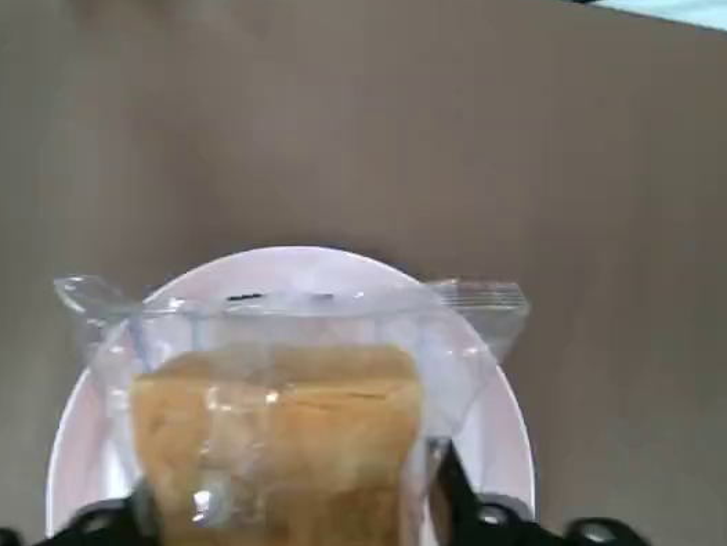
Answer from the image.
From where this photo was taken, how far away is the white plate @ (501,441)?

I'd estimate 21.2 cm.

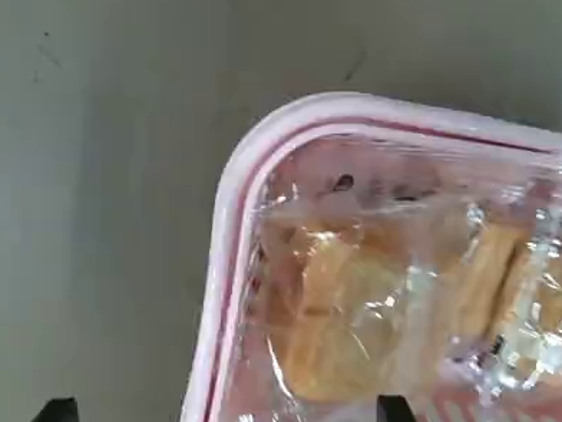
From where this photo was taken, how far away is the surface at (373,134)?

I'd estimate 20.6 cm.

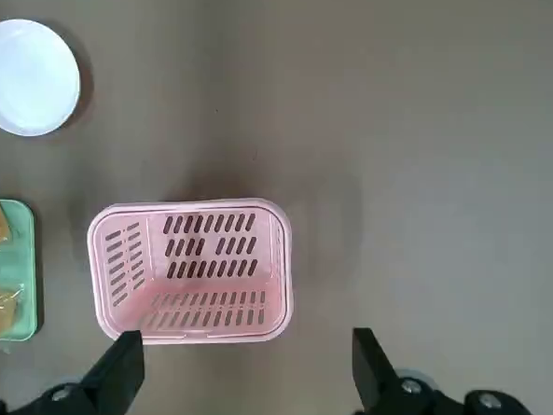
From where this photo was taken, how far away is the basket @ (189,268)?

I'd estimate 64.3 cm.

